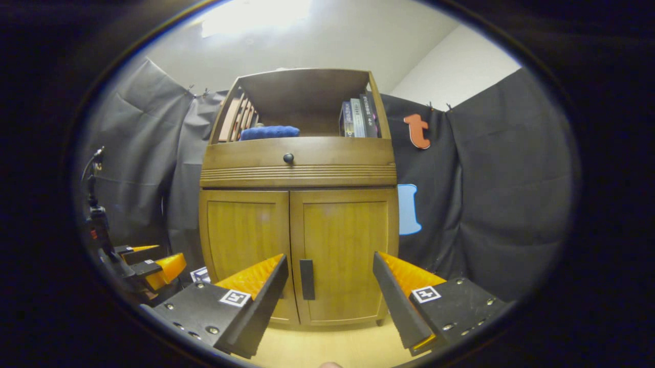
Checking: how far is the wooden shoe cabinet at column 299, row 214 from my camera right now?
[a] 0.178 m [b] 0.087 m [c] 0.363 m [d] 0.043 m
c
Please estimate how far the wooden shoe cabinet at column 299, row 214 lies from the black knob at column 288, row 158.
[a] 0.033 m [b] 0.070 m [c] 0.325 m [d] 0.151 m
d
How much further from the lens than the black vertical handle at column 306, row 279 is point column 399, row 241?
[a] 0.375 m [b] 0.071 m [c] 0.216 m [d] 0.124 m
a
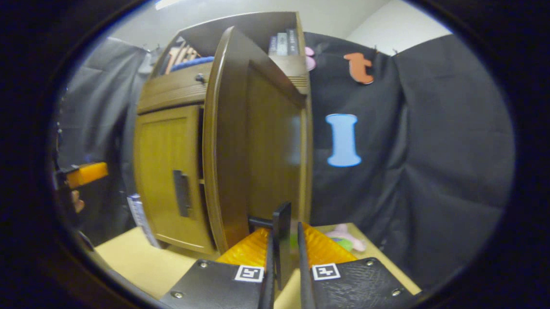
Checking: how far is point column 359, row 121 from my camera right now?
[a] 0.396 m [b] 0.646 m
b
Please estimate how far point column 216, row 82 lies from the small soft toy at column 344, row 237.
[a] 0.556 m [b] 0.394 m
a
How much further from the lens than point column 189, row 148 is the small soft toy at column 344, row 237?
[a] 0.045 m [b] 0.078 m [c] 0.133 m
b
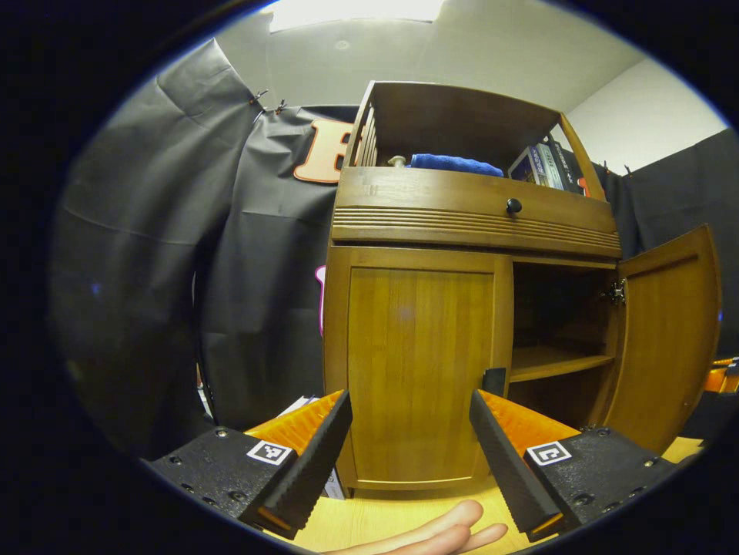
Checking: how far is the blue cloth at column 456, row 163 from my camera right now?
[a] 0.765 m [b] 1.578 m [c] 0.370 m [d] 3.257 m
c
Please estimate how far the inner shelf at column 556, row 361 lies from the shoe cabinet at column 459, row 308.
[a] 0.252 m [b] 0.044 m [c] 0.141 m [d] 0.079 m
a
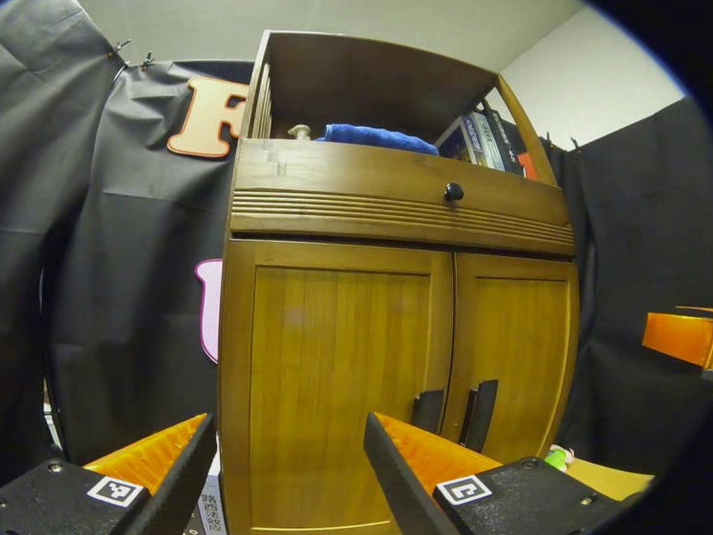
Checking: how far is point column 344, row 336 from my camera right now?
[a] 0.318 m [b] 0.486 m
a
Please estimate how far point column 175, row 75 lies from point column 526, row 324.
[a] 2.305 m [b] 1.099 m [c] 0.524 m
b
